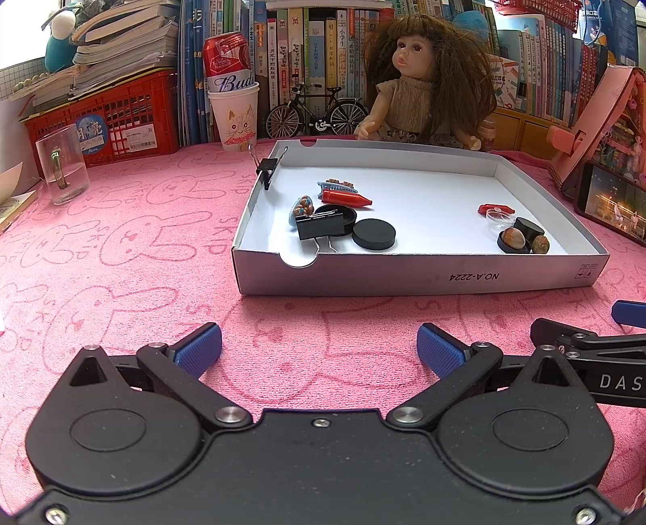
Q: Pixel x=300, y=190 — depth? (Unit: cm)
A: 30.2 centimetres.
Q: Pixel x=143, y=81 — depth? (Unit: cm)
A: 36.0 centimetres.
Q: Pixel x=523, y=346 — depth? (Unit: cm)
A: 14.9 centimetres.
